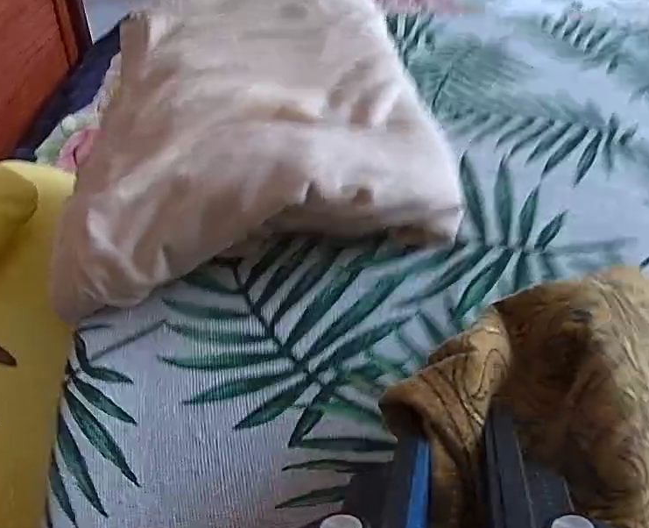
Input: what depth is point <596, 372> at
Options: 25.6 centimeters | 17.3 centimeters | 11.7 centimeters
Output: 11.7 centimeters
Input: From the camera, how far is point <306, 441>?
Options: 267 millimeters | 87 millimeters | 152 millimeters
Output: 152 millimeters
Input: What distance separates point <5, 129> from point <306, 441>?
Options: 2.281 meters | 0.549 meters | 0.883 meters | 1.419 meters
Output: 0.883 meters
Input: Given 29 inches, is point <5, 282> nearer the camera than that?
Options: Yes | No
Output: Yes
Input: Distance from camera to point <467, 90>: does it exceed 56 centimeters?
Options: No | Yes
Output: No
